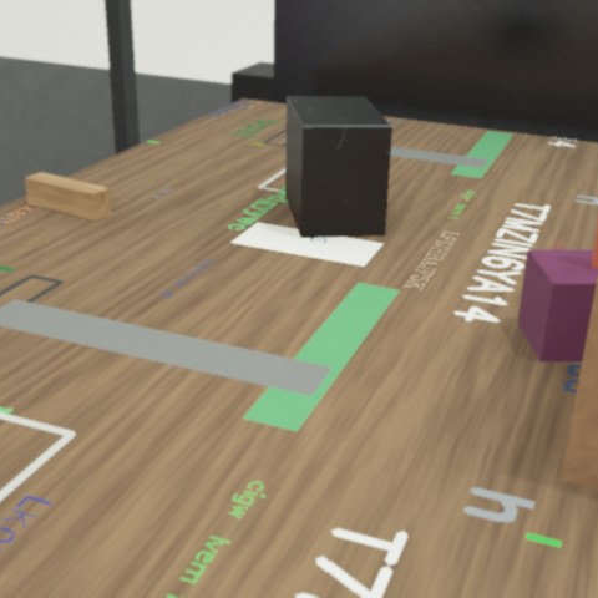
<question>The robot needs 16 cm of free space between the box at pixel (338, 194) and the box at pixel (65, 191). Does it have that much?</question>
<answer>no</answer>
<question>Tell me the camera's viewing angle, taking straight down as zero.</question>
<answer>about 65 degrees</answer>
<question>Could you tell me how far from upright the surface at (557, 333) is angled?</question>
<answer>about 0 degrees</answer>
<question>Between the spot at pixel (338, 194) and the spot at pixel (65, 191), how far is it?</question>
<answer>about 15 cm</answer>
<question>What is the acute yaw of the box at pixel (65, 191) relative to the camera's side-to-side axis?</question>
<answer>about 30 degrees</answer>
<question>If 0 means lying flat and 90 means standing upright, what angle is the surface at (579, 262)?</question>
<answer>about 0 degrees</answer>
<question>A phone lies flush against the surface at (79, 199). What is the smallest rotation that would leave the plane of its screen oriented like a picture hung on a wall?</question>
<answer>about 0 degrees</answer>
